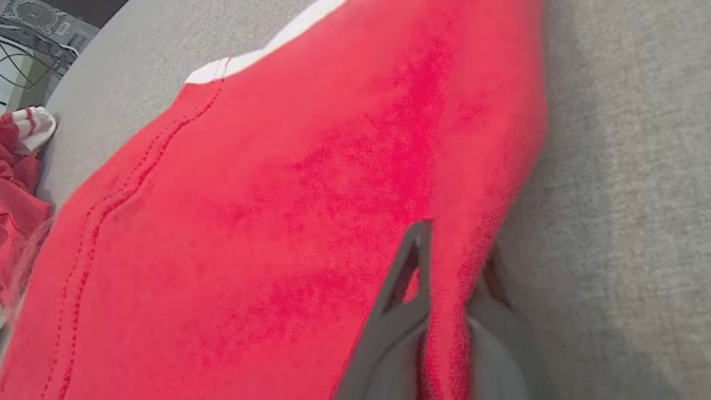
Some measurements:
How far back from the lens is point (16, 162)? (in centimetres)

About 43.6 cm.

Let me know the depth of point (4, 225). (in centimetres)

The camera is 36.1 cm from point (4, 225).

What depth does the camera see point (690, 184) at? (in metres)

About 0.086 m.

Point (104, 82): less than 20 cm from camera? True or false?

False

